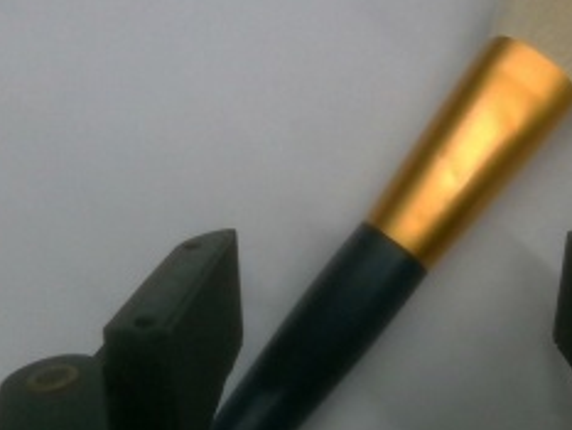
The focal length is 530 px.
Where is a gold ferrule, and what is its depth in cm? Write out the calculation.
Pixel: (514, 94)
Opposite edges: (397, 242), (544, 58)
Apparent size = √((544 − 397)² + (242 − 58)²) = 236 px
Physical size ≈ 4.3 cm
Distance = focal length × physical size ÷ apparent size = 530 × 4.3 ÷ 236 = 9.7 cm
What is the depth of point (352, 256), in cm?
9.8
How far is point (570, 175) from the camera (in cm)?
11.2
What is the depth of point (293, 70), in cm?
11.9
